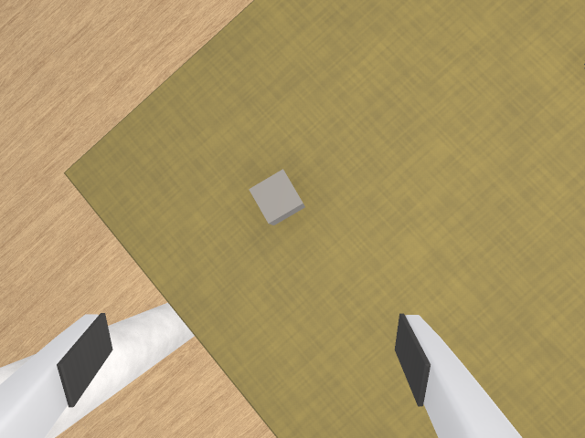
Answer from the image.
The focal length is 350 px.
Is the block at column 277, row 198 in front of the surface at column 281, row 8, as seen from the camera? Yes
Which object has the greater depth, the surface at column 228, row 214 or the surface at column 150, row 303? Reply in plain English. It would be the surface at column 150, row 303.
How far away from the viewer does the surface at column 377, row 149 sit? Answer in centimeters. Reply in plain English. 26.8 cm.
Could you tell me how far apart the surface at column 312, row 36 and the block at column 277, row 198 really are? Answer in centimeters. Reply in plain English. Somewhere around 14.0 cm.
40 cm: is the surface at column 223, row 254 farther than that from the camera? No
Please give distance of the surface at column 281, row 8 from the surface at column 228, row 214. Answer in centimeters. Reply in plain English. Looks like 17.4 cm.
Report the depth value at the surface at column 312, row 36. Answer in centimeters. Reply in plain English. It's about 27.8 cm away.
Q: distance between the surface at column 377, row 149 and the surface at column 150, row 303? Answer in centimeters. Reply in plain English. Approximately 96.8 cm.
